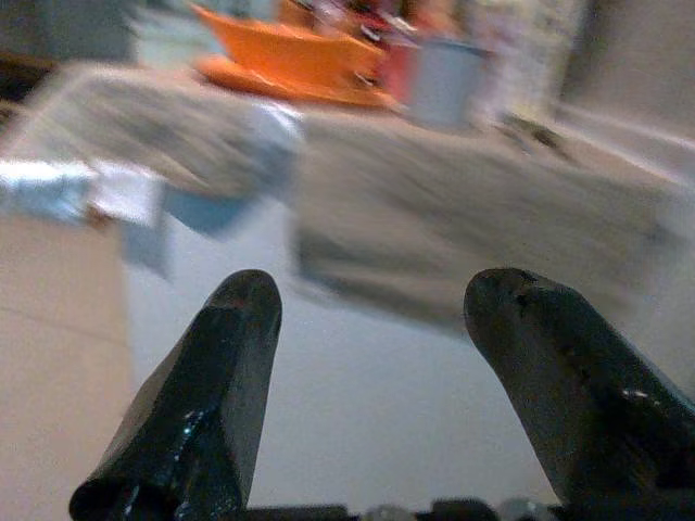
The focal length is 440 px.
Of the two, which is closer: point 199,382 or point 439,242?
point 199,382

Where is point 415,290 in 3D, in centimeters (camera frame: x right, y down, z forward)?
(6.9, 3.7, 45.7)

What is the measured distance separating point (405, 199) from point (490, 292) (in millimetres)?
327

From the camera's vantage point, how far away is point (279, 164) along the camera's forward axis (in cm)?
43.3

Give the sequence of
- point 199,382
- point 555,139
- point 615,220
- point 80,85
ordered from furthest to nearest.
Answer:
point 555,139, point 80,85, point 615,220, point 199,382

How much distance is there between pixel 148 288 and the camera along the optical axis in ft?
1.822

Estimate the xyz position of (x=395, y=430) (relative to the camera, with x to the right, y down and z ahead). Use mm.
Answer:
(60, 226, 562)

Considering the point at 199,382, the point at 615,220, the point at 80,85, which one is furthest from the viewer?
the point at 80,85

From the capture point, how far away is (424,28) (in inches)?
25.70

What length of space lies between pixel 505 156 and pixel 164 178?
33.9 cm

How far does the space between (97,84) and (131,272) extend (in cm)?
22.8

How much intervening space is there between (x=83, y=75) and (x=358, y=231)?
0.314m

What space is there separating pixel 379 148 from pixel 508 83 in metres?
0.379

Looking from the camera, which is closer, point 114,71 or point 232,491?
point 232,491

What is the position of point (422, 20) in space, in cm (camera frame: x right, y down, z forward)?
(11.0, -35.2, 65.6)

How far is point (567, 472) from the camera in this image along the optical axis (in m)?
0.071

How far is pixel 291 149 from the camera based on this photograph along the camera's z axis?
0.420m

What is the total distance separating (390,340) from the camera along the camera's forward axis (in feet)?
1.649

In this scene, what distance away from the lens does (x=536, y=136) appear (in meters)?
0.511

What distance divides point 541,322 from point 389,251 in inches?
14.36

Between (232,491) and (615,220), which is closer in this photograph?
(232,491)

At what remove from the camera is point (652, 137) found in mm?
443

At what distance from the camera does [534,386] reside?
0.252ft
